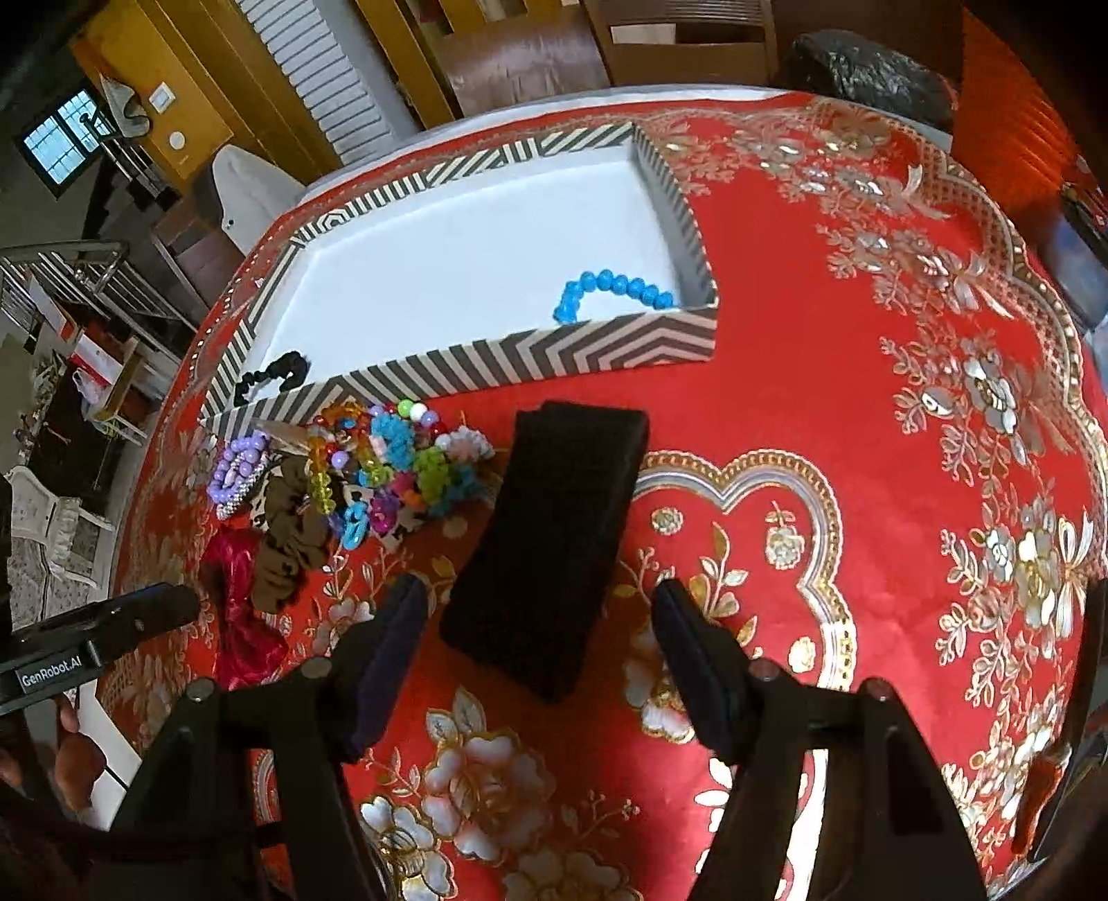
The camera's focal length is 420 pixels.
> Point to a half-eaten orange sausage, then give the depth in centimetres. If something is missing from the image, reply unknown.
unknown
